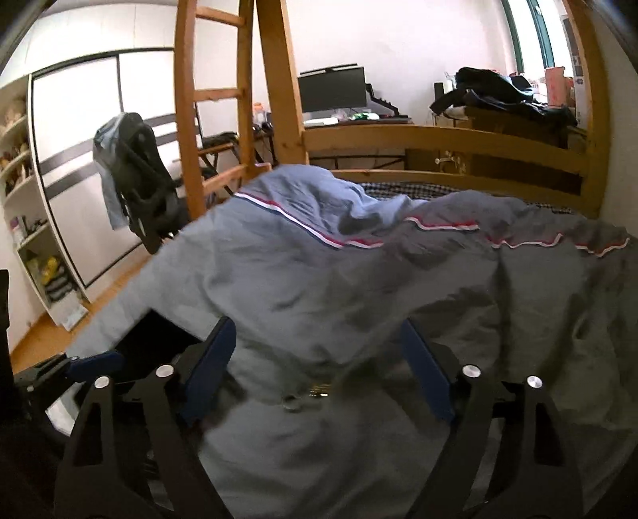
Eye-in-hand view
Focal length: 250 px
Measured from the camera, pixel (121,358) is 6.0in away.
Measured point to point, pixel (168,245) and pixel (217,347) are 14.8in apart.
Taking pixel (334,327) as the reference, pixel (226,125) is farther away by 71.0in.
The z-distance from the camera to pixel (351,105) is 59.3in.
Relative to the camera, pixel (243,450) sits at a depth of 6.8in.
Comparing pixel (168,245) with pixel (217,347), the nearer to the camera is pixel (217,347).
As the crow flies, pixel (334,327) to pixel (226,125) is 97.3in.
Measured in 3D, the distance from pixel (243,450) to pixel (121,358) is 5.6in.
